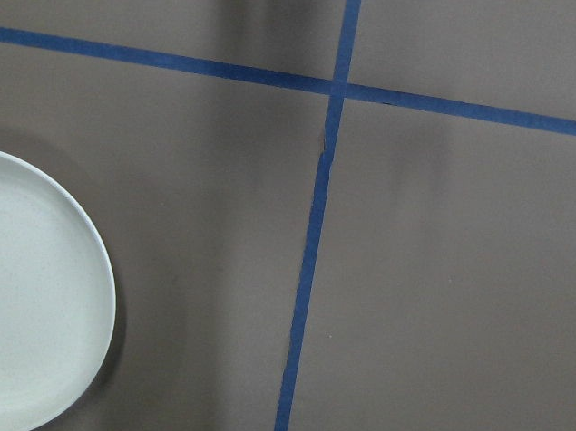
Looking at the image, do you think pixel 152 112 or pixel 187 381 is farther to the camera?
pixel 187 381

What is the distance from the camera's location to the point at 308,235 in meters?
0.296

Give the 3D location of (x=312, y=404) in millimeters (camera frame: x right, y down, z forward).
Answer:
(18, 141, 311)

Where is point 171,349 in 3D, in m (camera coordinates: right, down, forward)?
(-0.085, 0.098, 0.306)

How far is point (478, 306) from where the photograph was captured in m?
0.303

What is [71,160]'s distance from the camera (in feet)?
0.948

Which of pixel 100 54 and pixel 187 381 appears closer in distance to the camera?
pixel 100 54

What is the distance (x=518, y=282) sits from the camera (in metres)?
0.301

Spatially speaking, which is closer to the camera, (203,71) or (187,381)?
(203,71)

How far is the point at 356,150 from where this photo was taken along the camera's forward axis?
28.9cm

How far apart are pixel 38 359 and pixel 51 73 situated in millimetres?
201

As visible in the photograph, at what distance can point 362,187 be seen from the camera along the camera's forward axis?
0.292 m

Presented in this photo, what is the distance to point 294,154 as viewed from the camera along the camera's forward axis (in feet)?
0.948

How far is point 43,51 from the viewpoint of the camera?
28.0 cm

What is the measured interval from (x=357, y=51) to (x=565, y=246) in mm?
203

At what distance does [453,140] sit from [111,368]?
0.967 feet

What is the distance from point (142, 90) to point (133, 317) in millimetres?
161

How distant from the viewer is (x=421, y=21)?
27.9 cm

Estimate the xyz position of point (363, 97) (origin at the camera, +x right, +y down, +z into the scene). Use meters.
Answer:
(0.051, -0.081, 0.285)

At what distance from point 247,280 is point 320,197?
7.9 centimetres

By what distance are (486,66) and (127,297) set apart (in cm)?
29.8
